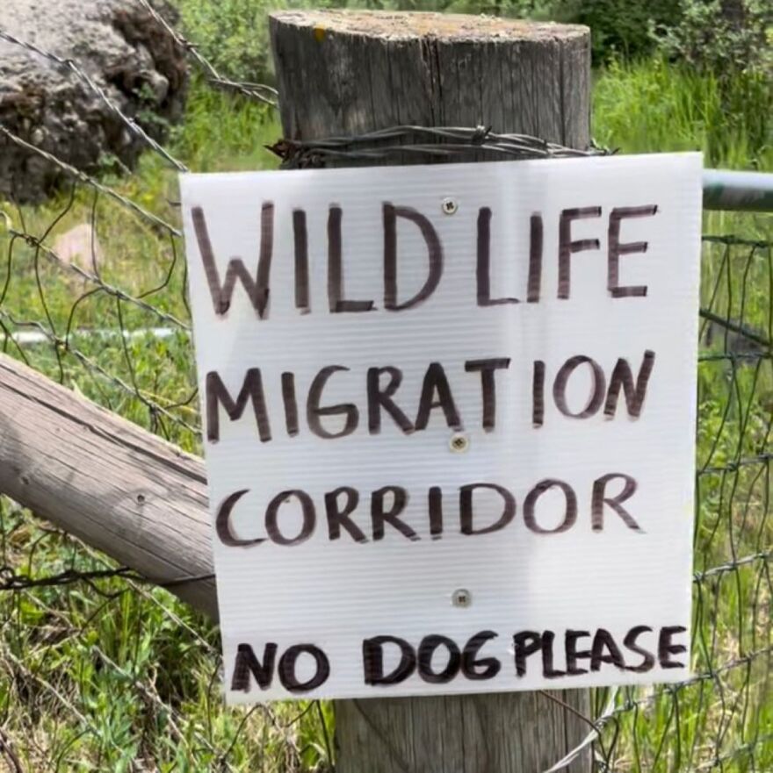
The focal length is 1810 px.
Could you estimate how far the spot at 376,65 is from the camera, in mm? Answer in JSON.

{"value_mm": 1036}

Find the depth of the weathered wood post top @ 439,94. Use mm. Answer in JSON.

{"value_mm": 1038}

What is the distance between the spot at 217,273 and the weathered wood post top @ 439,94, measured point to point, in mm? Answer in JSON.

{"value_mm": 164}

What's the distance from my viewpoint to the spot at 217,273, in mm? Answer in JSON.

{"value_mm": 1041}

